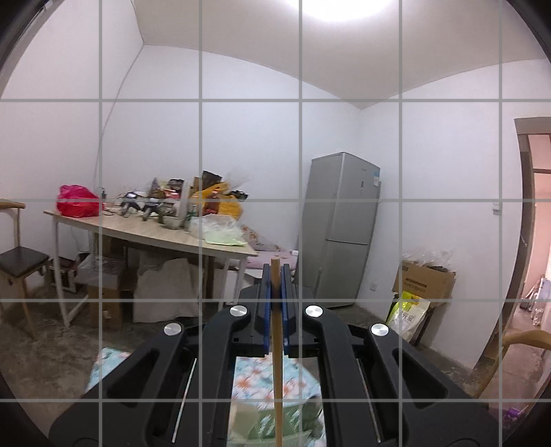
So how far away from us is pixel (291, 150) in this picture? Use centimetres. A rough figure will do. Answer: 244 centimeters.
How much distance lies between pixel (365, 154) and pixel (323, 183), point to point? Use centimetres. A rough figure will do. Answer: 93 centimeters.
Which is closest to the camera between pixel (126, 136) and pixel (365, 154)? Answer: Pixel (126, 136).
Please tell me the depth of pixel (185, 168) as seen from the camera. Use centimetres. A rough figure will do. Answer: 203 centimeters.
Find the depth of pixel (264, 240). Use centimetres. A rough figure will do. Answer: 228 centimeters.
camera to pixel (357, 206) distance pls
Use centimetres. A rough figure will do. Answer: 208 centimeters.
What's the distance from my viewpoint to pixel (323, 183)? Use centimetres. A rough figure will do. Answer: 221 centimeters.
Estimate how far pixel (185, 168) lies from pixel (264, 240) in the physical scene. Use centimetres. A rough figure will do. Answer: 115 centimeters.
